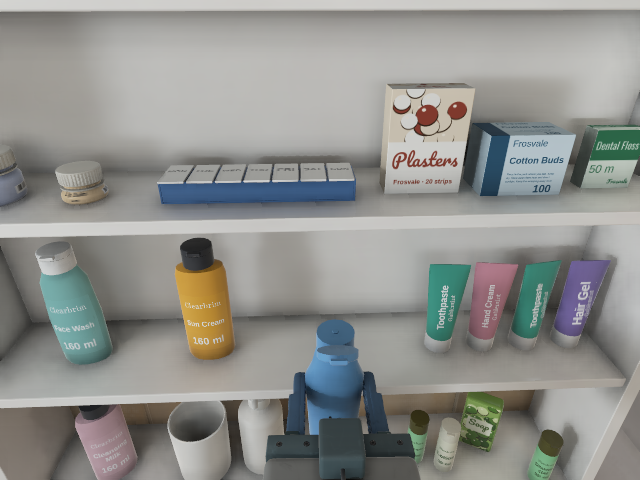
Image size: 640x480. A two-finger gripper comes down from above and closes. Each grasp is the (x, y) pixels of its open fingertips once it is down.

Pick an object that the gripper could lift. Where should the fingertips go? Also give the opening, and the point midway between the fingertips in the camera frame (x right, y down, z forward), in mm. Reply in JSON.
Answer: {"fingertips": [[305, 360], [367, 358]], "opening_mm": 54, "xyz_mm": [14, 103, 365]}

